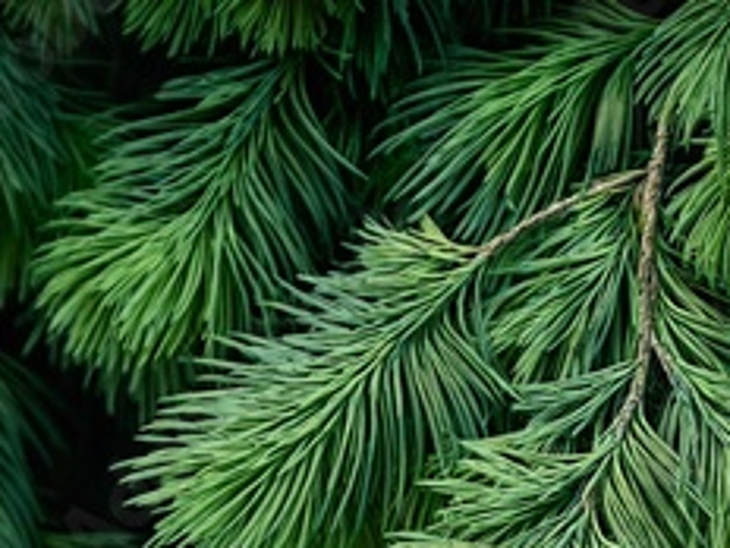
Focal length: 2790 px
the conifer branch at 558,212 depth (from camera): 100 cm
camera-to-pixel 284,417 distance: 97 cm
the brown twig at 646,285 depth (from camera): 97 cm
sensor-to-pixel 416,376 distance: 99 cm
